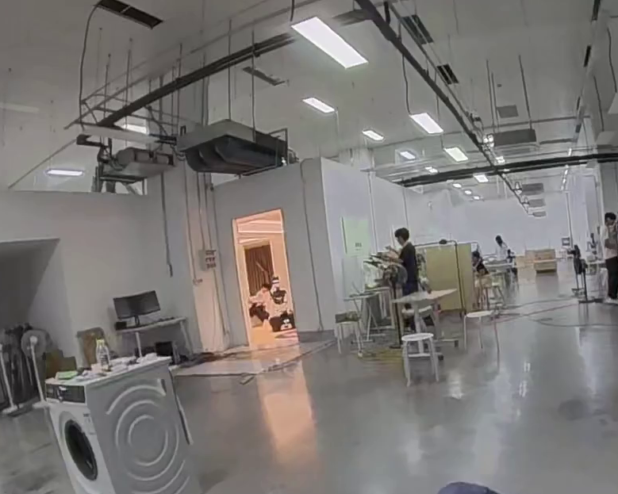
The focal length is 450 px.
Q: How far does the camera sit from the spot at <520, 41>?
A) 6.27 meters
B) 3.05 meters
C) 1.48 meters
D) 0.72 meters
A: A)
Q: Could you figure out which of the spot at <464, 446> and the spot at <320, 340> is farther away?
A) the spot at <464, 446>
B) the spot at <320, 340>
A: B)
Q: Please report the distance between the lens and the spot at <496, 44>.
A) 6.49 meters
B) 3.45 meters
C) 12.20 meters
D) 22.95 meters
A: A)
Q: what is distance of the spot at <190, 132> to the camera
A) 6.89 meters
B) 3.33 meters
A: A)
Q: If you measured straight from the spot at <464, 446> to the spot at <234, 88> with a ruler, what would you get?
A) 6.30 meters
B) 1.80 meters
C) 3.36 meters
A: A)
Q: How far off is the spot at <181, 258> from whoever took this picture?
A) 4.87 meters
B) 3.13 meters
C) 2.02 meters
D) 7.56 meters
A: D)
